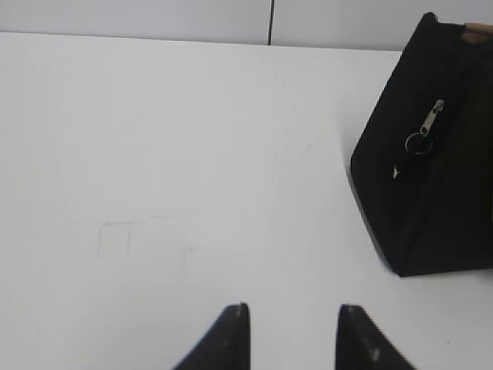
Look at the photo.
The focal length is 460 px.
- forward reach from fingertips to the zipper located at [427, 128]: 26.2 cm
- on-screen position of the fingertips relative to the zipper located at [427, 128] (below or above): Below
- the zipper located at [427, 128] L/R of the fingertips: Right
